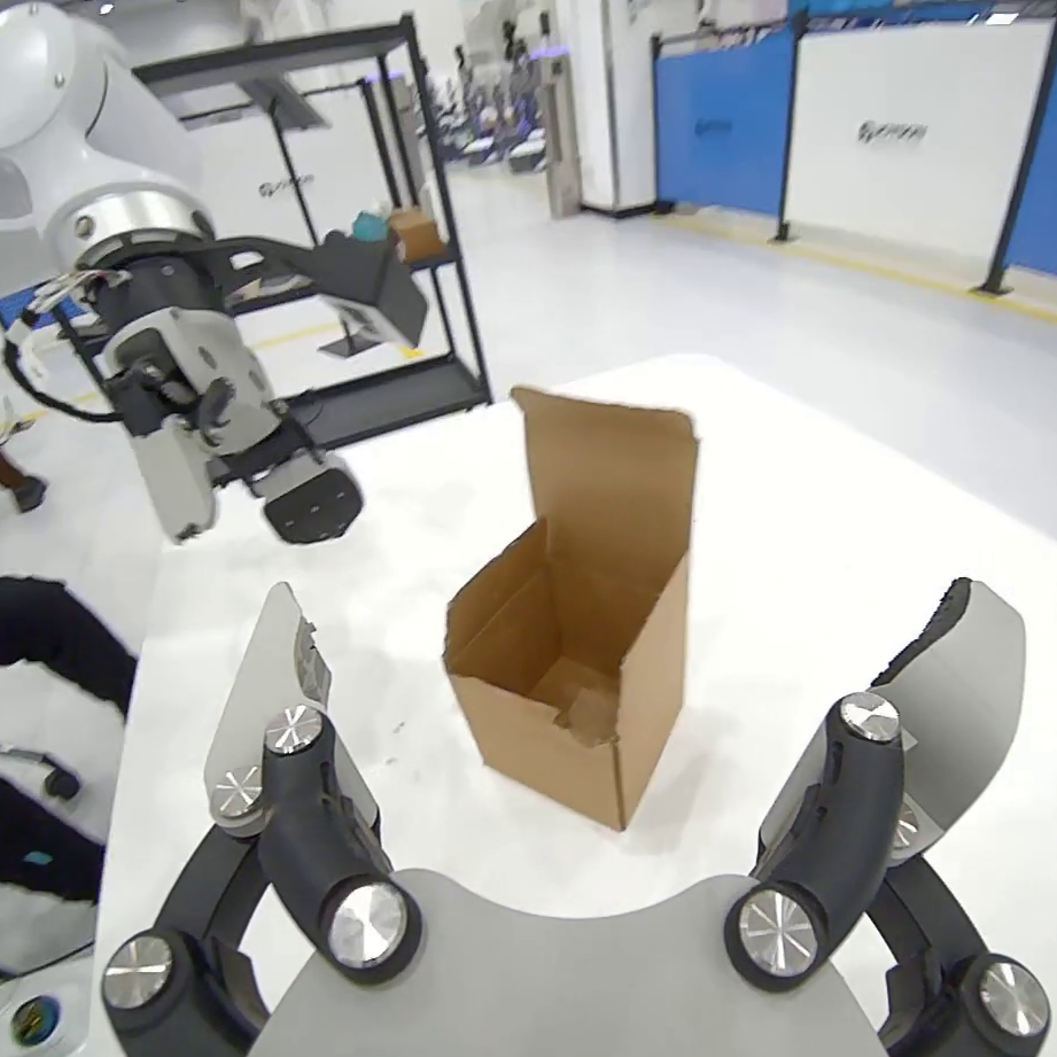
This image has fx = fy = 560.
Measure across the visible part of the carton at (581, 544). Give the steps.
True size ≈ 17.9 cm
Endpoints: (544, 795), (603, 402)
Apparent size = √((603 − 544)² + (795 − 402)²) = 397 px
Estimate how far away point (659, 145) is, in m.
3.420
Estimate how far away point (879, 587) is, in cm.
34.5
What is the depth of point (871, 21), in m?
2.204
